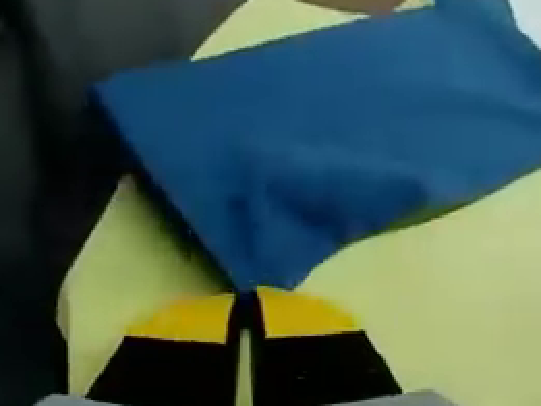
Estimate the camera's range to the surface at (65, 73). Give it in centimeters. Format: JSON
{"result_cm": 14.2}

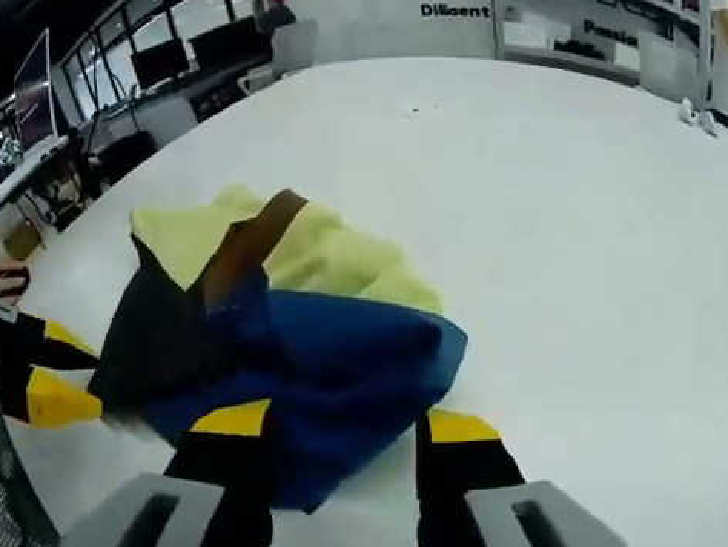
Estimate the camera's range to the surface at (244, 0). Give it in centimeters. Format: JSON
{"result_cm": 232.8}

